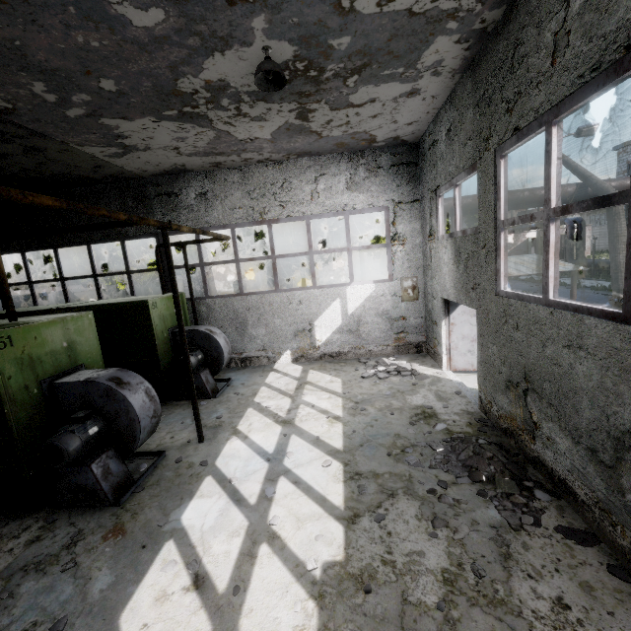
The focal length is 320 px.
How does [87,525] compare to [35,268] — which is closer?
[87,525]

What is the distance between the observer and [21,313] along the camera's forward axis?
8.75m

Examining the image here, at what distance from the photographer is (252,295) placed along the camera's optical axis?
1120 centimetres

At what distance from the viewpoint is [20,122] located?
6.42 meters

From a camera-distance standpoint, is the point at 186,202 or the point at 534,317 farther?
the point at 186,202

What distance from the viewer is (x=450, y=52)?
18.3ft

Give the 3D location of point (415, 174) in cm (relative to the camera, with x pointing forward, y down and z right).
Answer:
(1011, -453, 321)

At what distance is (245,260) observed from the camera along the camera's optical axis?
36.2 ft

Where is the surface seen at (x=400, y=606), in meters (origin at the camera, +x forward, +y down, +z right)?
(3.21, 2.96, 0.87)

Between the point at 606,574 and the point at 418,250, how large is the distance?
870 centimetres

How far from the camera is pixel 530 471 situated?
4891mm

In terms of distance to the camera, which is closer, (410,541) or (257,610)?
(257,610)

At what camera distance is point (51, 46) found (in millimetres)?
4496

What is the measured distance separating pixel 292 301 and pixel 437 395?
5.66 m

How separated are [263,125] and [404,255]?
5774mm

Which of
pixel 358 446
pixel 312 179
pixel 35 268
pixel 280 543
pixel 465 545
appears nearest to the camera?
pixel 465 545

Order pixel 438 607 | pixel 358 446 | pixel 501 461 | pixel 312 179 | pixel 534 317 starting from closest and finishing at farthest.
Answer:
pixel 438 607
pixel 534 317
pixel 501 461
pixel 358 446
pixel 312 179

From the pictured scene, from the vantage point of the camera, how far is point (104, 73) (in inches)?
204

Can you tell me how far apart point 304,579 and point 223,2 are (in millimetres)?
7107

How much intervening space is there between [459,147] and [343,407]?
6355mm

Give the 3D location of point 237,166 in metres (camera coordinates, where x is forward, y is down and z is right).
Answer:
(10.47, -4.96, -2.60)

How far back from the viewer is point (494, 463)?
487 centimetres

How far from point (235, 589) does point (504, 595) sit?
2851 millimetres
